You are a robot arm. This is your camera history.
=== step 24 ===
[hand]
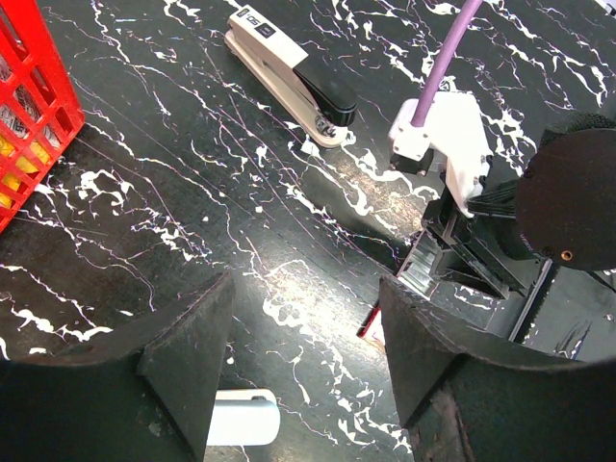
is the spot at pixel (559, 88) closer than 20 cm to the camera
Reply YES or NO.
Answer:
NO.
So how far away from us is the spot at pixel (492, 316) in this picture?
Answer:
38.8 cm.
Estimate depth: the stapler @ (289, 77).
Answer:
33.6 cm.
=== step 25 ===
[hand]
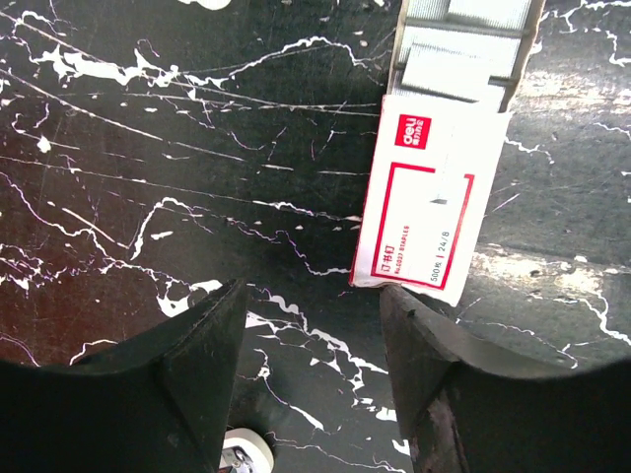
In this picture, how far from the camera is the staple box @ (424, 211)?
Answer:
12.9 cm.
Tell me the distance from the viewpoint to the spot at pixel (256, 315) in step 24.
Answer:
33.4 cm.
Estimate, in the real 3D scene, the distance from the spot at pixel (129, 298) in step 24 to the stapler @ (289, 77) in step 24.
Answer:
23.7 cm.
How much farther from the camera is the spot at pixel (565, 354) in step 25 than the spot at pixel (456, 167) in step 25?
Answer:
2.2 cm.
